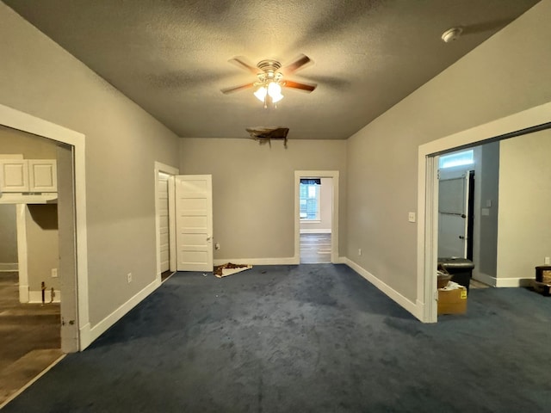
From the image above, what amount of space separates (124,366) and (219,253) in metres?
3.23

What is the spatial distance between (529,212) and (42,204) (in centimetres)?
729

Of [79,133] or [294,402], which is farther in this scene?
[79,133]

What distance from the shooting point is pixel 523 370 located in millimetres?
2051

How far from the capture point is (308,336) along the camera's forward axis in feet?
8.40

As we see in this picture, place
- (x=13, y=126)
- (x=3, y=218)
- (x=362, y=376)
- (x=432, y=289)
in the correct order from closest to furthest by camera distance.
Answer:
(x=13, y=126), (x=362, y=376), (x=432, y=289), (x=3, y=218)

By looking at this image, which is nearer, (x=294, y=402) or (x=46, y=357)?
(x=294, y=402)

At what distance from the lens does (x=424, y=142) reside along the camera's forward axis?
111 inches

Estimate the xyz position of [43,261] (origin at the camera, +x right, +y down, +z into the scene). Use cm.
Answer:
(-319, 75, 343)

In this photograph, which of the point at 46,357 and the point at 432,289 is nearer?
the point at 46,357

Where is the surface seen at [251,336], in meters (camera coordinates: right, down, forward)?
(-0.24, 1.34, 2.56)

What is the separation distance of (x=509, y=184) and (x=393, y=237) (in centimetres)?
229

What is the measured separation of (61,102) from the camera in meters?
2.10

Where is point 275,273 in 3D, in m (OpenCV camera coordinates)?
(-0.01, 1.28, 4.77)

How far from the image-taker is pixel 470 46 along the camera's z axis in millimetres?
2080

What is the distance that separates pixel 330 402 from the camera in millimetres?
1737

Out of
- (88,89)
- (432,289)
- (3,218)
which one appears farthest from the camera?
(3,218)

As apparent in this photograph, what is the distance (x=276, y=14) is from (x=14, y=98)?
6.16ft

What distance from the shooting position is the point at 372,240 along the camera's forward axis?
4199mm

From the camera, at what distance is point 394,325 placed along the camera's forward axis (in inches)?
109

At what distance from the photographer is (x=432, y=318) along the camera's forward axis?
112 inches

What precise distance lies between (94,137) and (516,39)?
12.0 feet

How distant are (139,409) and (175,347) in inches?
28.0
